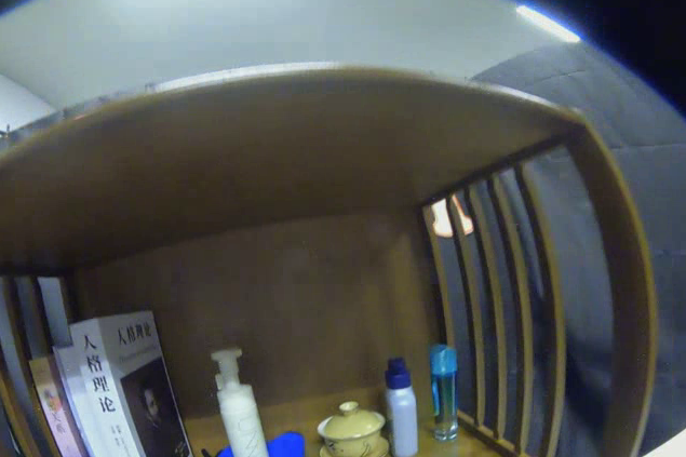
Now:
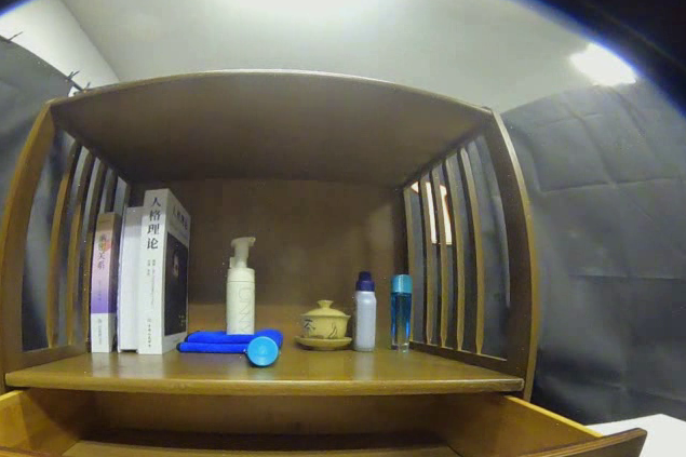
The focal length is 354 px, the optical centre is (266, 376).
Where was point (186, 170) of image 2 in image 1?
[127, 245]
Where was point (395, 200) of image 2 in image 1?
[414, 226]
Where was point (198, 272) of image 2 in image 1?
[183, 382]
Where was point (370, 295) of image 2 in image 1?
[406, 393]
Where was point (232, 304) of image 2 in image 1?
[234, 437]
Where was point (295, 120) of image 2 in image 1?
[248, 163]
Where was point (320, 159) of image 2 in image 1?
[302, 198]
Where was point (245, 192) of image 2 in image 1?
[212, 257]
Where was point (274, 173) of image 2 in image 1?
[243, 223]
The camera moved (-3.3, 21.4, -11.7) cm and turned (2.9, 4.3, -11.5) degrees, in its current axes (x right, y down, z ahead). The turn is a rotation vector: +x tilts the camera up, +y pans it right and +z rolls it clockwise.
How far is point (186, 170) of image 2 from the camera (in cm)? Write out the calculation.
In image 1: (127, 245)
Lens distortion: too large to triangulate
Depth by eye ≈ 52.3 cm
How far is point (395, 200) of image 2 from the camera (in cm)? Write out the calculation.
In image 1: (414, 226)
Lens distortion: too large to triangulate
Depth by eye ≈ 58.3 cm
